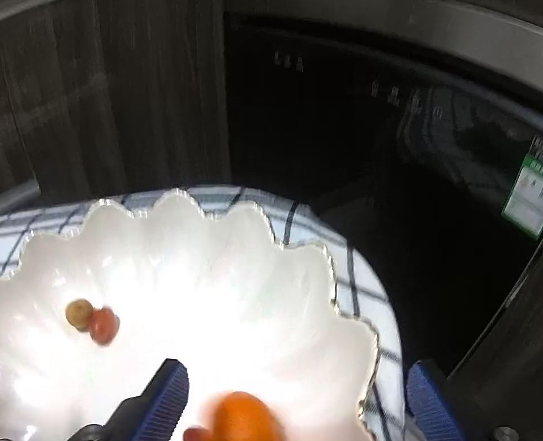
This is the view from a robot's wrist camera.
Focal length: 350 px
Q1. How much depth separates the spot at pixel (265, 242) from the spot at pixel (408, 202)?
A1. 15.7cm

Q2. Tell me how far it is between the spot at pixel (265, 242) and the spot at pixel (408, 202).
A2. 22.9cm

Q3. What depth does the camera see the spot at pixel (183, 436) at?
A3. 16.1cm

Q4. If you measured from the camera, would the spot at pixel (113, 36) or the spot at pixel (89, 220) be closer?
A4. The spot at pixel (89, 220)

